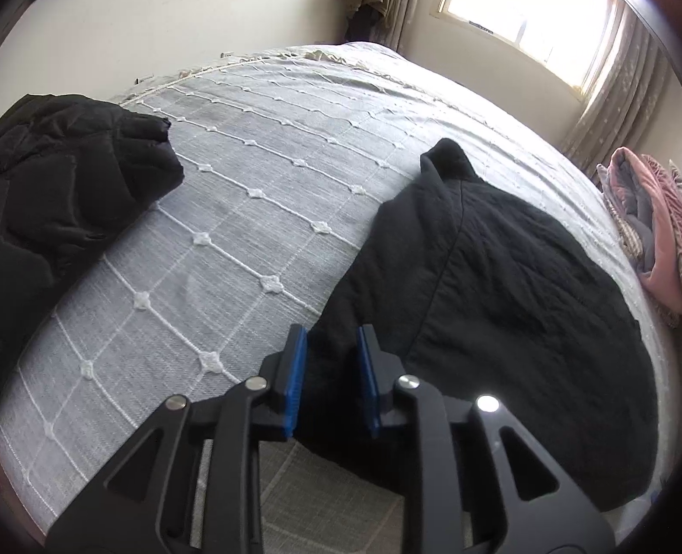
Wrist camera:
which is deeper the spot at pixel (542, 192) or the spot at pixel (267, 399)

The spot at pixel (542, 192).

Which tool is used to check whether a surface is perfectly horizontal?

A spirit level

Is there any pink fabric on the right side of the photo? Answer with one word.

Yes

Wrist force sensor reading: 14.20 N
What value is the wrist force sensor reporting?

The wrist force sensor reports 14.20 N.

The grey bedspread at (255, 211) is how far from the camera?

205 millimeters.

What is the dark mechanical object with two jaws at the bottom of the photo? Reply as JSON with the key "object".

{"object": "gripper"}

How far does the black garment at (493, 289) sit from the grey bedspread at (255, 211)?

198 millimeters.

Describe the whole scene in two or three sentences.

A two-fingered gripper reaches over a bed covered with a pale grey spread that has a white diamond pattern. Dark fabric items lie on the bed, and some pink and grey fabric is bundled at the right. Daylight comes through a window with curtains in the background.

Depth-wise, how much farther is the black garment at (493, 289) than the spot at pixel (353, 291)?

26 millimeters.

